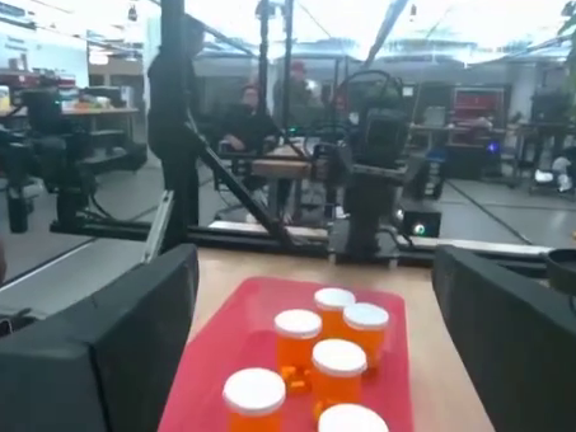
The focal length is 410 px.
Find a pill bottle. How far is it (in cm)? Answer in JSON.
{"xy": [298, 323], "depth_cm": 39.5}
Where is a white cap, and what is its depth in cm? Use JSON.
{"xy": [256, 386], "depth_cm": 30.0}
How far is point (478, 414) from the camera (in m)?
0.378
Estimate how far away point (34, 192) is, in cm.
71.2
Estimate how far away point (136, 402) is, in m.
0.071
